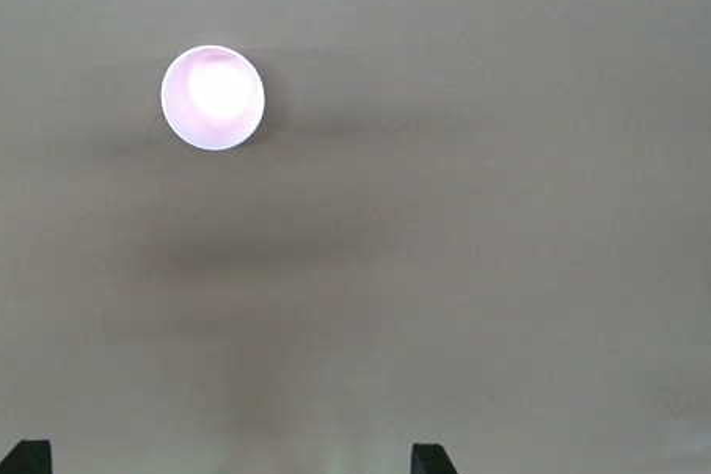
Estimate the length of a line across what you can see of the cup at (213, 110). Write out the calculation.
Physical span ≈ 8.3 cm
Opposite edges: (213, 46), (213, 149)
Span in the image = 149 - 46 = 103 px
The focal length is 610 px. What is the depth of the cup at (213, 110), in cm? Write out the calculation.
Depth = focal length · physical span / span in the image = 610 · 8.3 / 103 = 49.2 cm
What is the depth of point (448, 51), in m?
0.516
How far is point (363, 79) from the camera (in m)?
0.525
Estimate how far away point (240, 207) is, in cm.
56.7
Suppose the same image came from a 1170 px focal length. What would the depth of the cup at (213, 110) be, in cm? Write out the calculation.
Depth = focal length · physical span / span in the image = 1170 · 8.3 / 103 = 94.3 cm
